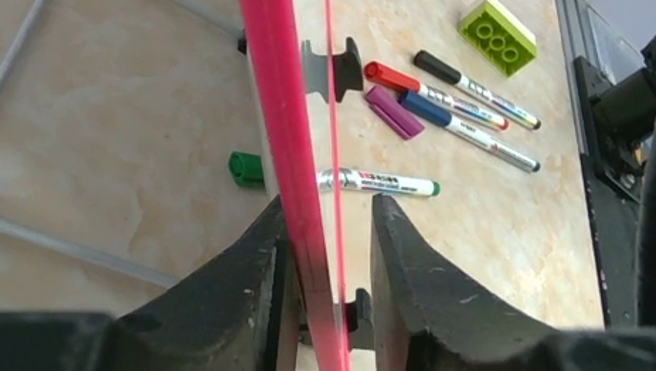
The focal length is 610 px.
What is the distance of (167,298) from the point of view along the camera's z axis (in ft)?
0.291

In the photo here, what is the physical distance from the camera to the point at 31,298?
20.1 centimetres

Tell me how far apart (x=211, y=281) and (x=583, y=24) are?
0.802 m

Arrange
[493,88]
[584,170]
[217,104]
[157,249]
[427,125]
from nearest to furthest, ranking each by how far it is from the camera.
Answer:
[157,249] → [217,104] → [427,125] → [493,88] → [584,170]

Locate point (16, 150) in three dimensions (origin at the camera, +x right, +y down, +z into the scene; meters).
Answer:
(-0.112, -0.013, 0.220)

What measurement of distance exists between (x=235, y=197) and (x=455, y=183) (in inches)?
6.84

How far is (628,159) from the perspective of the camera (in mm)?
587

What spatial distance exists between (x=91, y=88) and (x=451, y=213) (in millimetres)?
222

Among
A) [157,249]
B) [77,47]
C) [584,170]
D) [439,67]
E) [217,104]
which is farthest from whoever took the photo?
[584,170]

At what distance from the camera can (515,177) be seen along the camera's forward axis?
0.453m

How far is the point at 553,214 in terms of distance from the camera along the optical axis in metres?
0.461

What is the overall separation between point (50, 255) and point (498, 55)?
428mm

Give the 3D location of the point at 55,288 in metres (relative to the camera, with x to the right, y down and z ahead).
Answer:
(-0.091, 0.034, 0.207)

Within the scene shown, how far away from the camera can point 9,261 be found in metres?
0.201

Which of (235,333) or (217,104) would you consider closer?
(235,333)

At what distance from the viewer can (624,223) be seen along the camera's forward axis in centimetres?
53.4

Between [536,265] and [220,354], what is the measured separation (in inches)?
14.89

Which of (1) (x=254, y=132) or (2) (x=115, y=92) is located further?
(1) (x=254, y=132)

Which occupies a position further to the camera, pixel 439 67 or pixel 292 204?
pixel 439 67

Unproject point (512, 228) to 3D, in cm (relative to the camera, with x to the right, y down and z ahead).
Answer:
(12.3, 2.8, 41.2)

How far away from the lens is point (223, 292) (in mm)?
90

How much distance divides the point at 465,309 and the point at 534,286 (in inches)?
13.08

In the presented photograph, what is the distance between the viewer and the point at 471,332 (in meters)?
0.077
